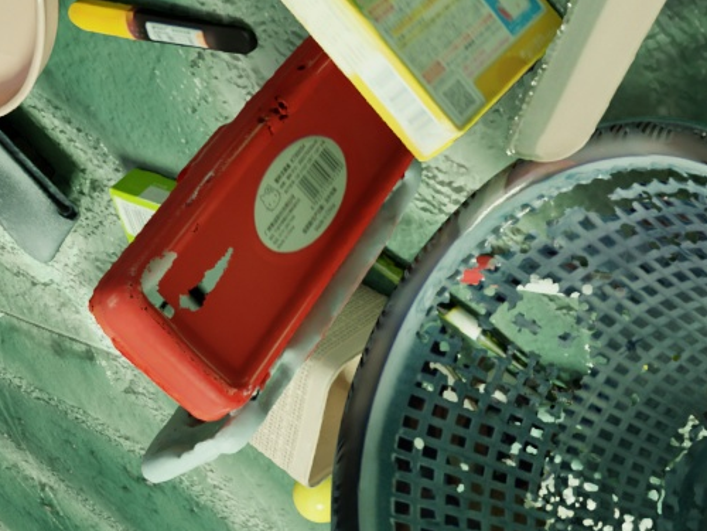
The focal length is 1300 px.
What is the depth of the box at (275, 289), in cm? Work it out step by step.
Opposite edges: (393, 131), (140, 472)
Real size ~ 19.2 cm
Apparent size = sqrt((393 - 140)**2 + (472 - 131)**2) = 425 px
Distance from the camera = focal length * real size / apparent size = 1300 * 19.2 / 425 = 58.7 cm
